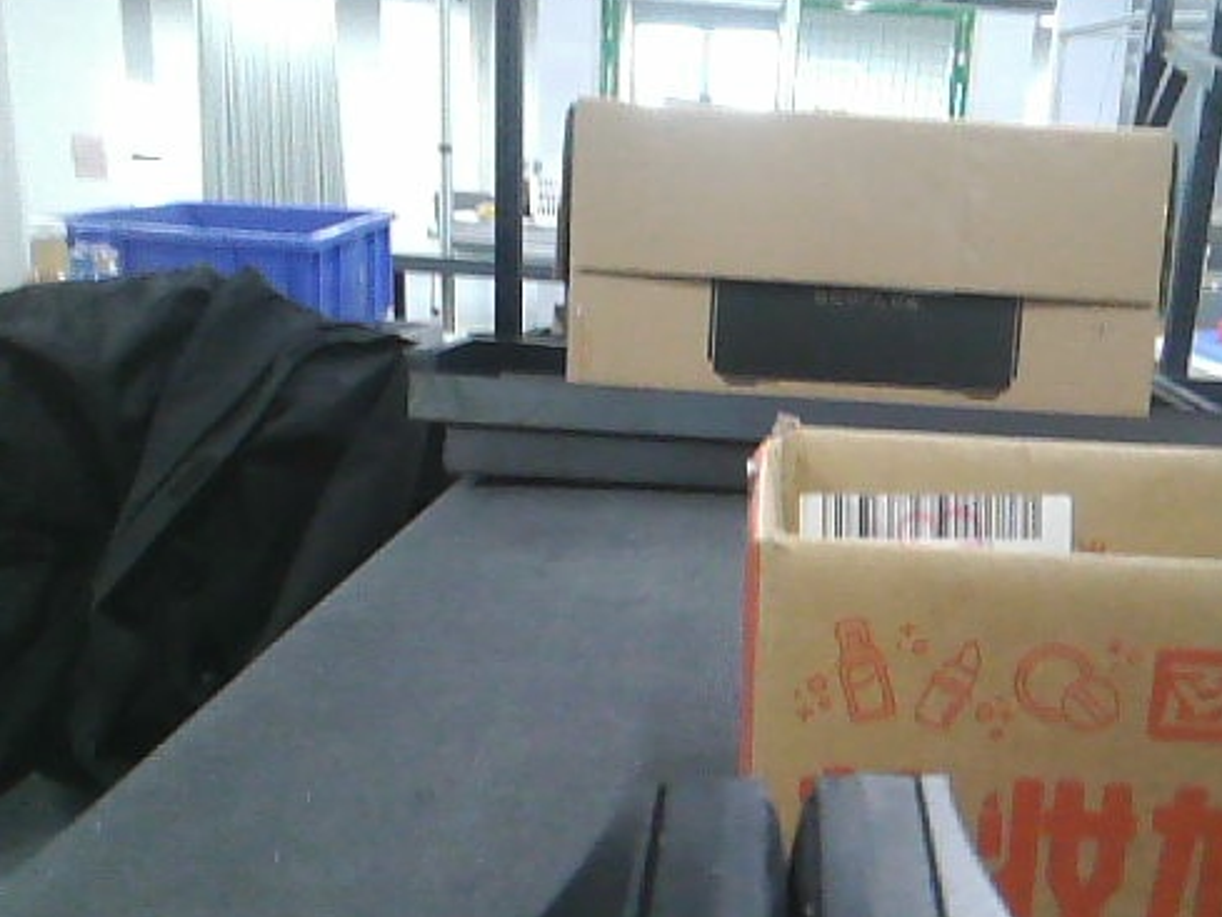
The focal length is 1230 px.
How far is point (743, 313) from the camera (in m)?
0.954
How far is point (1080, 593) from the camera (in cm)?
29.7
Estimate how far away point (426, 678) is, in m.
0.620
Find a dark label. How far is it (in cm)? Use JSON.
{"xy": [865, 338], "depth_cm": 95.6}
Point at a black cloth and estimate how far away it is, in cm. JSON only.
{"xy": [168, 510], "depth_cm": 113.2}
